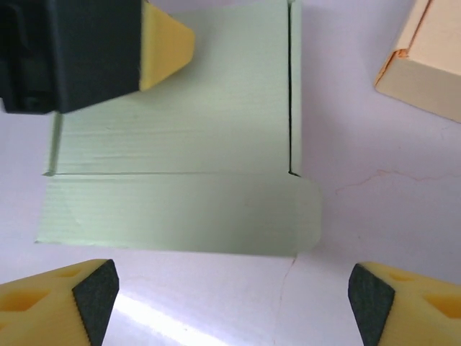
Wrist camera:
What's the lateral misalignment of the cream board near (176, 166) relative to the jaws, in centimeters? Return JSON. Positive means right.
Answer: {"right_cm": -3.0}
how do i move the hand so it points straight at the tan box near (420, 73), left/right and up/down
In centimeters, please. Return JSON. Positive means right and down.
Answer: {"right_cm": 9.7, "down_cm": -5.3}
